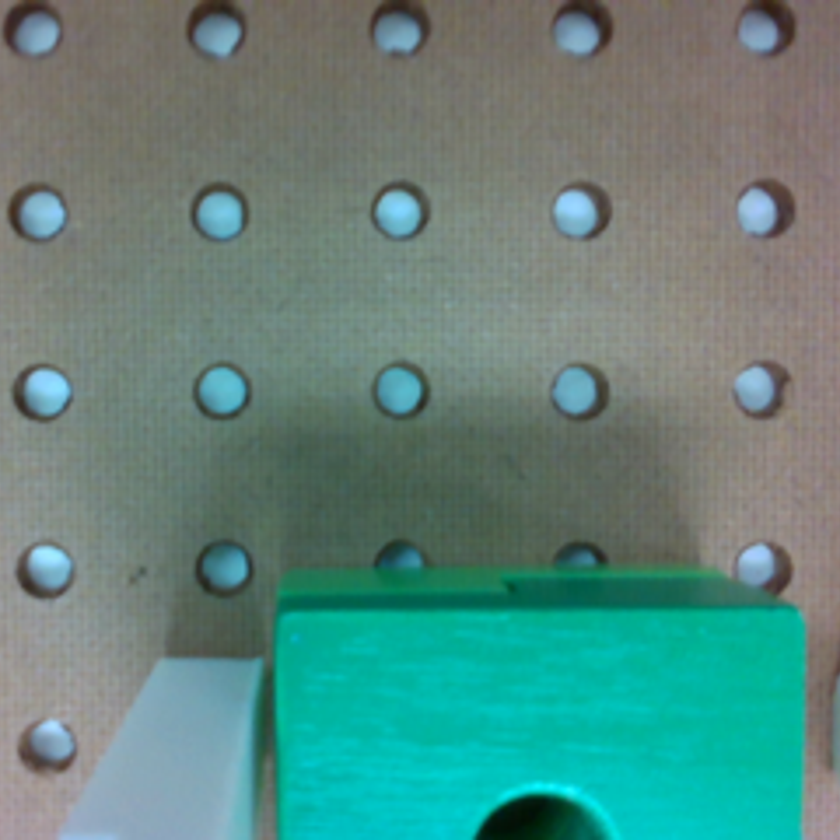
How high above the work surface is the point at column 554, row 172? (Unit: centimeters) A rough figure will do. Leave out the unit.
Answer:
0
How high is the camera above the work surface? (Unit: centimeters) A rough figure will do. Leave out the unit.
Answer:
15
